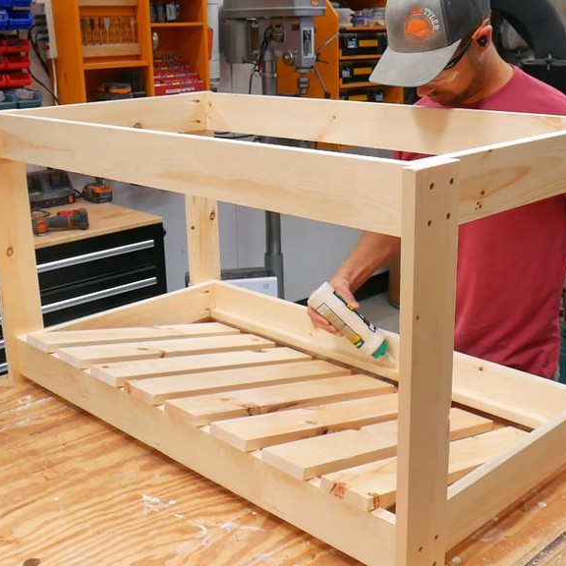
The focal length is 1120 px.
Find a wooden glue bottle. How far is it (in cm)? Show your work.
Pixel: (348, 321)
Endpoints: (313, 291), (388, 358)
Size in the image = sqrt((388 - 313)**2 + (358 - 291)**2) = 101 px
Physical size ~ 19.2 cm
Depth = focal length * physical size / size in the image = 1120 * 19.2 / 101 = 212.9 cm
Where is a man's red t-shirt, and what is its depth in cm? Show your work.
Pixel: (518, 254)
Endpoints: (506, 364), (537, 80)
Size in the image = sqrt((537 - 506)**2 + (364 - 80)**2) = 286 px
Physical size ~ 61.4 cm
Depth = focal length * physical size / size in the image = 1120 * 61.4 / 286 = 240.4 cm
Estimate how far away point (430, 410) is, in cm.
161.0
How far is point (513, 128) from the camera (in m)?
2.017
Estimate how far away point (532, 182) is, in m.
1.706
